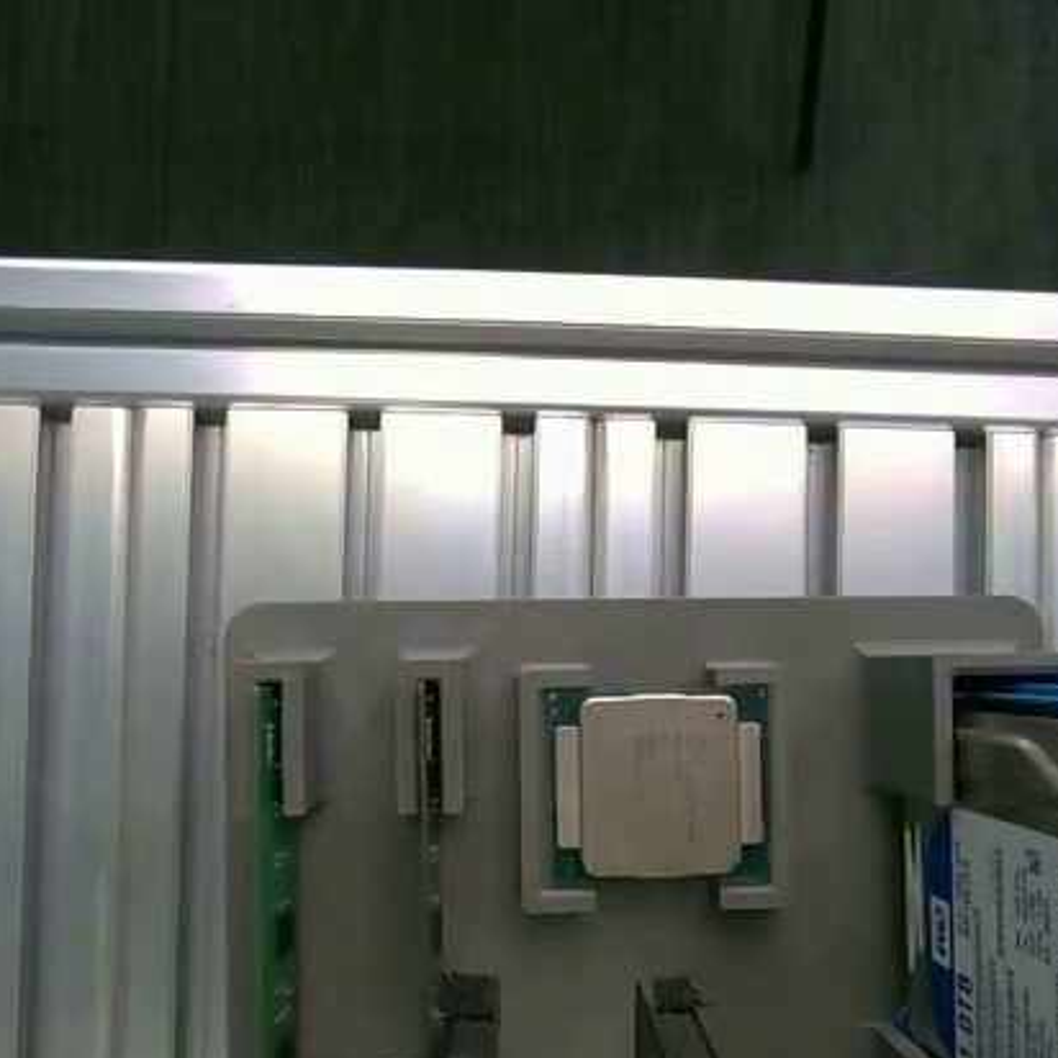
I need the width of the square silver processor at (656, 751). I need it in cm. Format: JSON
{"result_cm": 3.7}

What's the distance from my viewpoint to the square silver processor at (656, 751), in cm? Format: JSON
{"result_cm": 23.9}

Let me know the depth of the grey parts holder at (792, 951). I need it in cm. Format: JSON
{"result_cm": 25.2}

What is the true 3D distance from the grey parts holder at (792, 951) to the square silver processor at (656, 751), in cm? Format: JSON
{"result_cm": 6.4}

